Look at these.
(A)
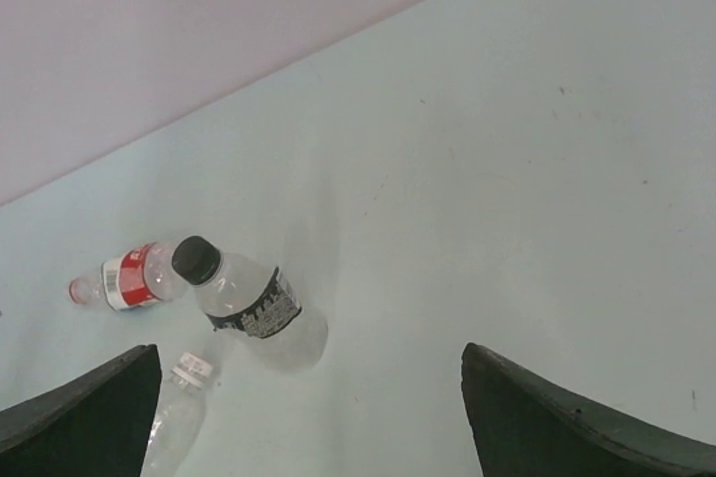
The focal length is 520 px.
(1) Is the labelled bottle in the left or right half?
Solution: Left
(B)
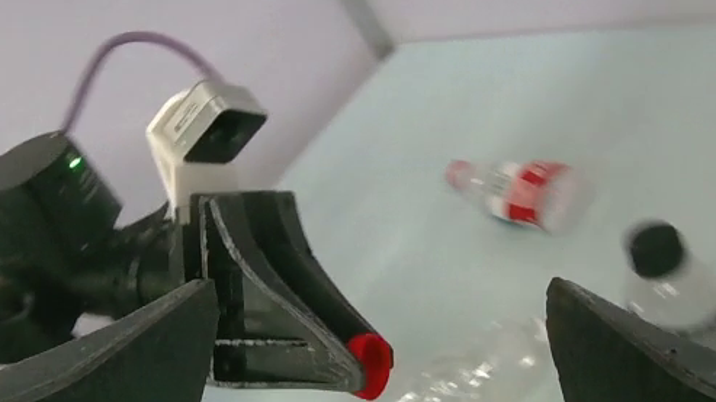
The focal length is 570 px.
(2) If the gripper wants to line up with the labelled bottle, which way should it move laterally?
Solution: Right
